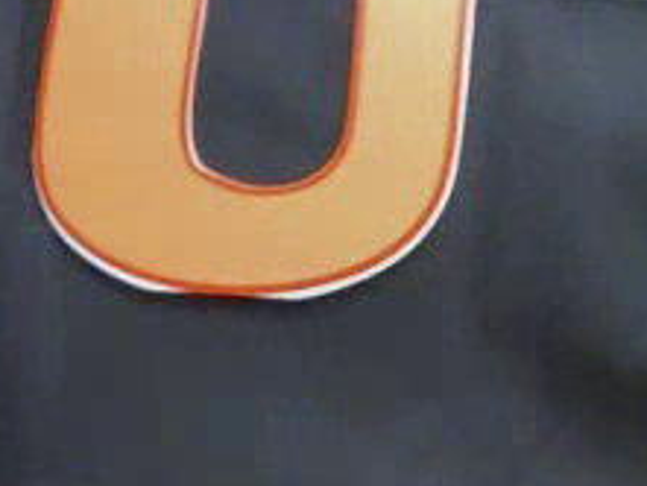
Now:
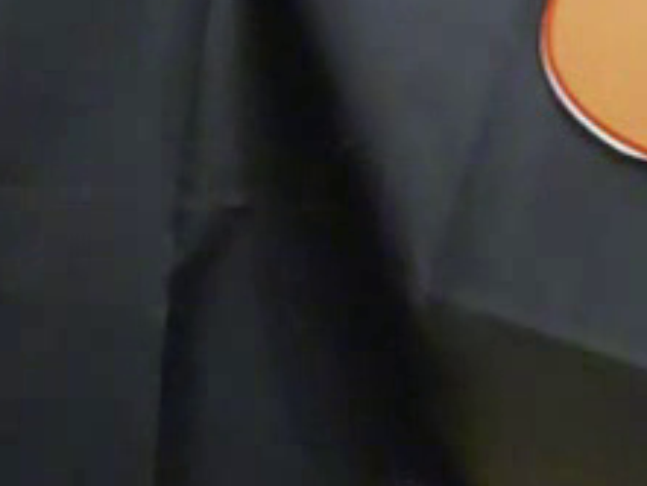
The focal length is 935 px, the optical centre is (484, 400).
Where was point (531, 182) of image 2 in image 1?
[61, 347]
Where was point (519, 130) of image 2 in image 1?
[34, 290]
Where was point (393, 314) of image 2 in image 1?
out of view
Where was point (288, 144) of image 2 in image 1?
out of view
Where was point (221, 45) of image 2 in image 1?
out of view
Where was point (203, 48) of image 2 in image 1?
out of view
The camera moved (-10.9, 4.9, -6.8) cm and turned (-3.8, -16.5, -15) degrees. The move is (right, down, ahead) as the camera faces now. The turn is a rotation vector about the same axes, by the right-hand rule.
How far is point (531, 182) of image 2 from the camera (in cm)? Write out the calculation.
Match in image 1: (61, 347)
Lens distortion: too large to triangulate
Depth by eye ≈ 62.5 cm
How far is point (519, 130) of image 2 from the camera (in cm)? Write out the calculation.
Match in image 1: (34, 290)
Lens distortion: too large to triangulate
Depth by eye ≈ 62.1 cm
